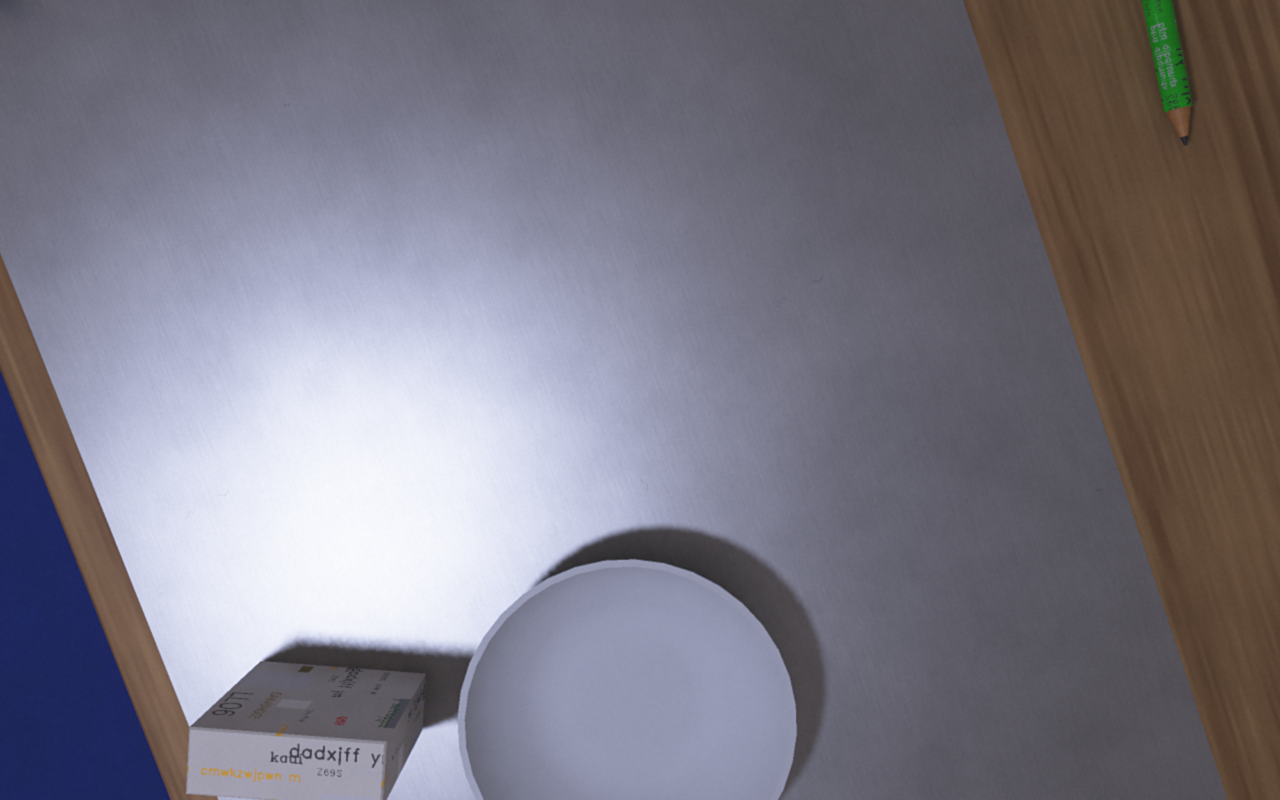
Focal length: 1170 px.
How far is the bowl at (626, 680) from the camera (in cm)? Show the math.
Real span ≈ 13.6 cm
Endpoints: (464, 680), (789, 680)
Span in pixels = 789 - 464 = 325 px
Depth = focal length · real span / span in pixels = 1170 · 13.6 / 325 = 49.0 cm
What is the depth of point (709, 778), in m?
0.516
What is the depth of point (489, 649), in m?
0.489
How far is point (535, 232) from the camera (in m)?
0.508
